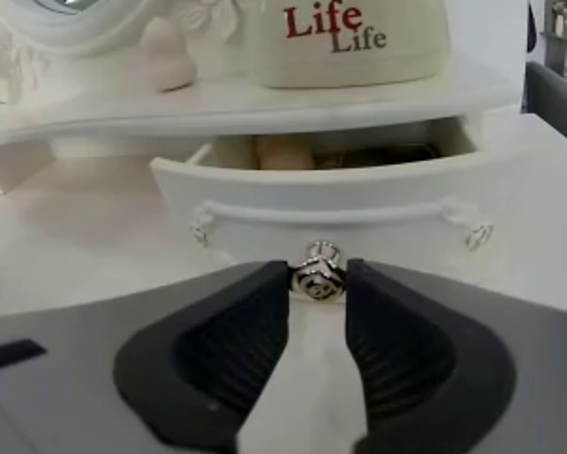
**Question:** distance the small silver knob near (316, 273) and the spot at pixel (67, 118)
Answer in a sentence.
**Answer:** The straight-line distance between the small silver knob near (316, 273) and the spot at pixel (67, 118) is 23.9 cm.

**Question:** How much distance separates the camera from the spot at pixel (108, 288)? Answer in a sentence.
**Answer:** The spot at pixel (108, 288) appears at a camera distance of 19.2 cm.

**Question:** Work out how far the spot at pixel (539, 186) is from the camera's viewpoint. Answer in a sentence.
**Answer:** The depth of the spot at pixel (539, 186) is 16.3 cm.

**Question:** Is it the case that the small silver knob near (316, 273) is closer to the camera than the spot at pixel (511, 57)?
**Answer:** Yes.

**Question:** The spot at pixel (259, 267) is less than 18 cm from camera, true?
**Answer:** Yes.

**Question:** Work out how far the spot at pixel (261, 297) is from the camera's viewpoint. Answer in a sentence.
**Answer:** The spot at pixel (261, 297) is at a depth of 10.4 cm.

